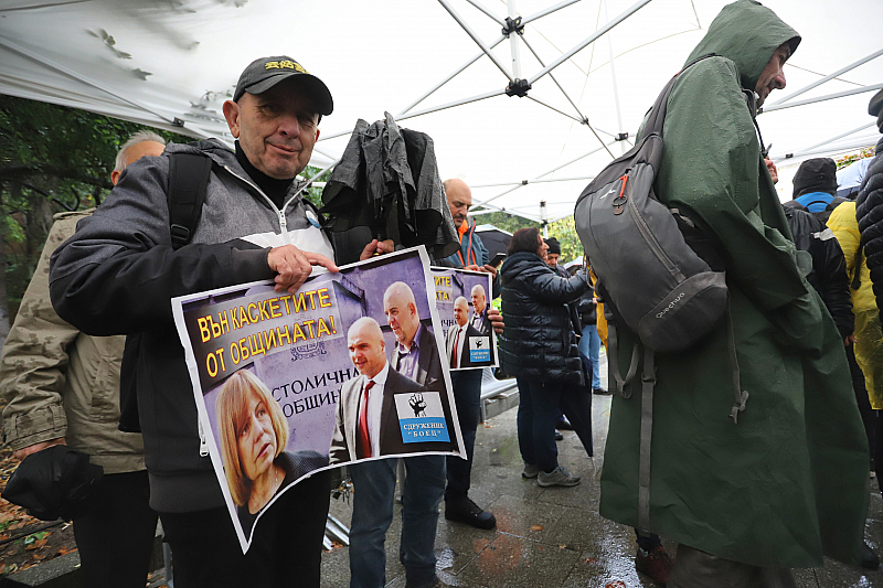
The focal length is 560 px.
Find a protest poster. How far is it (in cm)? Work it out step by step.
Location: (318, 377)
Edge pixels: (201, 419), (442, 331)
Apparent size = √((442 − 201)² + (419 − 331)²) = 257 px
Real size ≈ 55.2 cm
Depth = focal length × real size ÷ apparent size = 560 × 55.2 ÷ 257 = 120.3 cm
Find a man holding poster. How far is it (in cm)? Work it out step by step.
Location: (209, 259)
Edge pixels: (200, 586), (248, 65)
Apparent size = √((248 − 200)² + (586 − 65)²) = 523 px
Real size ≈ 105.4 cm
Depth = focal length × real size ÷ apparent size = 560 × 105.4 ÷ 523 = 112.9 cm
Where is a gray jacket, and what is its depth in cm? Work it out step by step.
Location: (156, 273)
Edge pixels: (152, 504), (192, 143)
Apparent size = √((192 − 152)² + (504 − 143)²) = 363 px
Real size ≈ 71.0 cm
Depth = focal length × real size ÷ apparent size = 560 × 71.0 ÷ 363 = 109.5 cm
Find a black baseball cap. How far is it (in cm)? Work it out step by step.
Location: (278, 73)
Edge pixels: (243, 71), (330, 93)
Apparent size = √((330 − 243)² + (93 − 71)²) = 90 px
Real size ≈ 20.7 cm
Depth = focal length × real size ÷ apparent size = 560 × 20.7 ÷ 90 = 128.8 cm
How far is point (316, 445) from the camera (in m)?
1.20
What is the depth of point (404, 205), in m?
1.49
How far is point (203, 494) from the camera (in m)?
1.09
